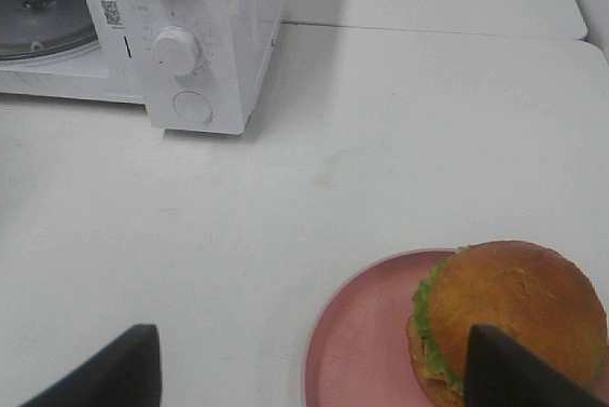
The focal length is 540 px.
> Quick check: fingertips to the pink round plate at column 369, row 388, along the approach axis, how far? Use a full sentence.
Moving straight along its axis, the tool tip reaches the level of the pink round plate at column 369, row 388 after 19.1 cm.
> Per the end effector's camera, does it need to go up or down to point at the pink round plate at column 369, row 388? Use a full sentence.
For the fingers to point right at the pink round plate at column 369, row 388, the wrist-cam view says move down.
> The pink round plate at column 369, row 388 left of the gripper? Yes or no?
no
